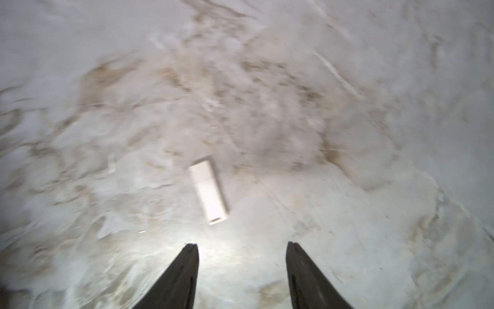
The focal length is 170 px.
Seen from the wrist camera, the white drive is offset from the fingertips by 3.5 cm to the left.
From the viewpoint of this photo, the white drive is 17.1 cm away.
